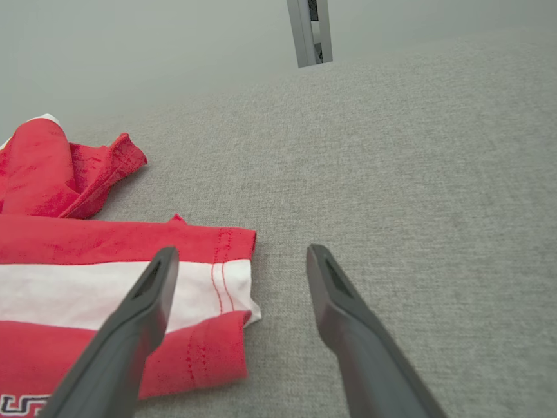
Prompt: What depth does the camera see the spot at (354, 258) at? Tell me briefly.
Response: Somewhere near 14.5 centimeters.

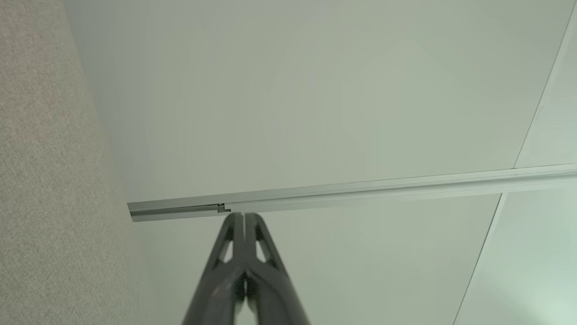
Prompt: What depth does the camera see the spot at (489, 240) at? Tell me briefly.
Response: Somewhere near 87.1 centimeters.

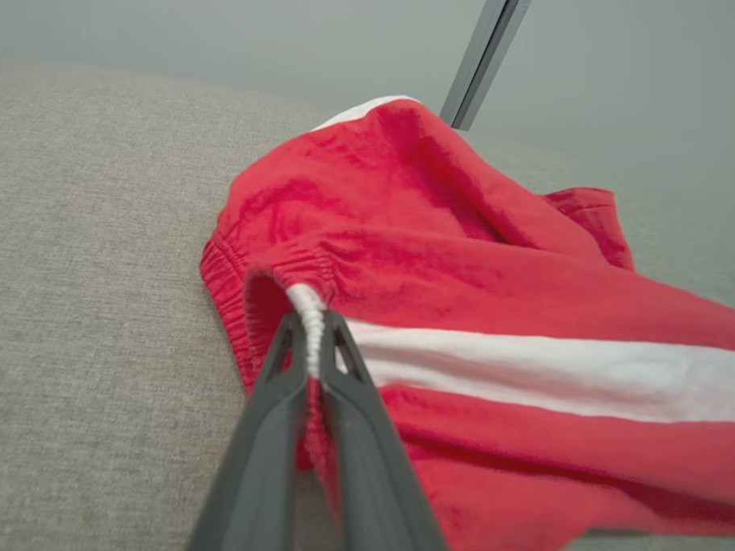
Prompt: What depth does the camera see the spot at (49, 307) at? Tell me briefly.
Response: Somewhere near 13.2 centimeters.

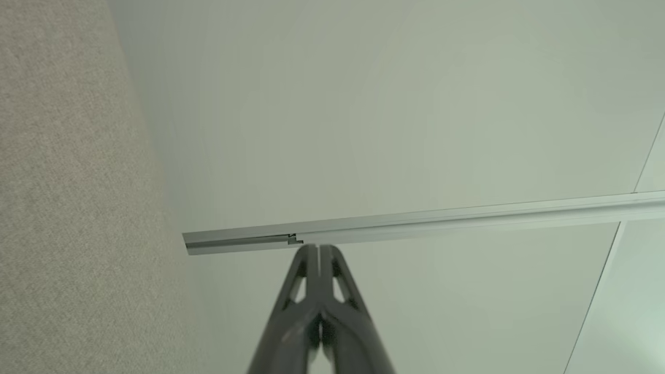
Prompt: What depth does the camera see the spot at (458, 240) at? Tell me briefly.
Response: Somewhere near 75.0 centimeters.

